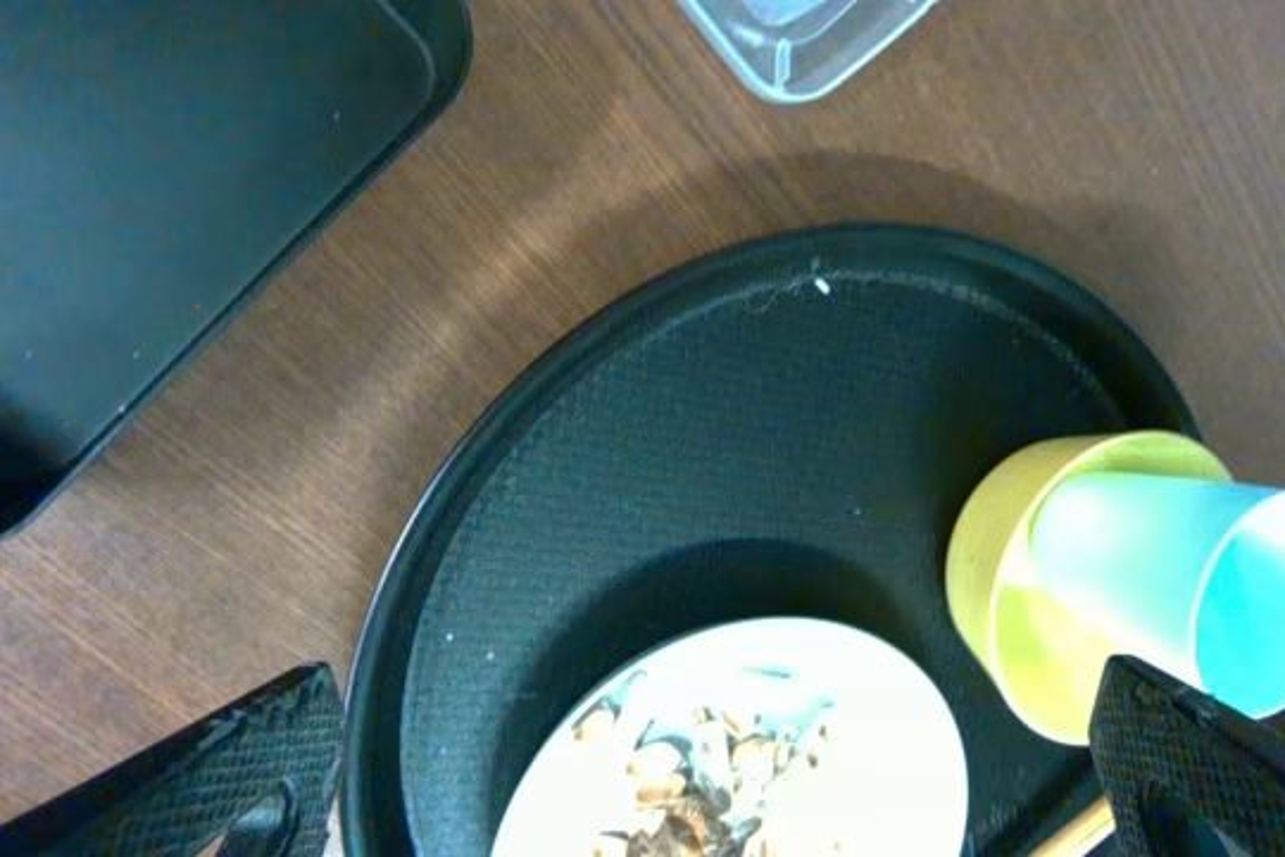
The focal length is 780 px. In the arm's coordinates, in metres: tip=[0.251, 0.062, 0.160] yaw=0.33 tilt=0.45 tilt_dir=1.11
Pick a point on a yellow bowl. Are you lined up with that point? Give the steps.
Yellow bowl: at (1043, 653)
Spot straight below the gripper: (556, 458)
Error right in the image ≈ 0.179 m
Error up in the image ≈ -0.080 m
Image right, in the arm's axes = (cos(yaw), sin(yaw)) = (cos(0.33), sin(0.33)) = (0.946, 0.324)
Image up, in the arm's axes = (-sin(yaw), cos(yaw)) = (-0.324, 0.946)
Move = error right × image right + error up × image up = 0.179 × (0.946, 0.324) + (-0.080) × (-0.324, 0.946) = (0.195, -0.018) m
Target = tip + move = (0.251, 0.062) + (0.195, -0.018) = (0.446, 0.044) m
Length of the move = √(0.195² + (-0.018)²) = 0.196 m
Lined up (within 0.02 m)? 0.196 ≥ 0.02, so no
